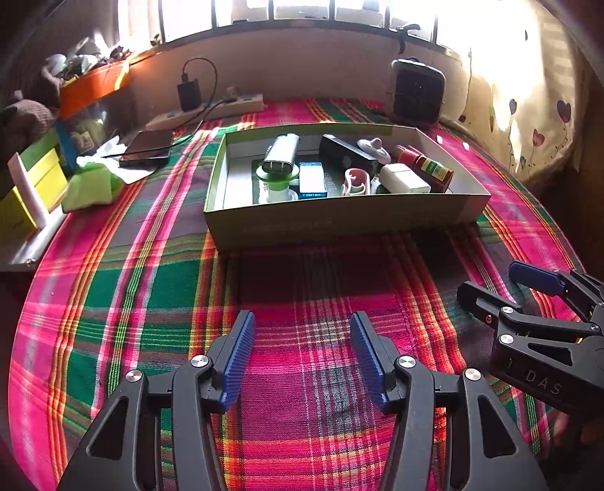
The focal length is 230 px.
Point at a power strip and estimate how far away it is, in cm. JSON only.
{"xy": [211, 110], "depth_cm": 36.7}
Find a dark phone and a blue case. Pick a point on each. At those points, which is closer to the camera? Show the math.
Dark phone: at (153, 140), depth ≈ 28.3 cm
Blue case: at (312, 179), depth ≈ 18.5 cm
Comparison: 18.5 < 28.3
Closer to the camera: blue case
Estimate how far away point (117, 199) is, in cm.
21.4
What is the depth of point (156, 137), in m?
0.296
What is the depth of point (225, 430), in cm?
8.7
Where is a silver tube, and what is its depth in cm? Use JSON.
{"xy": [281, 155], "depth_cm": 16.0}
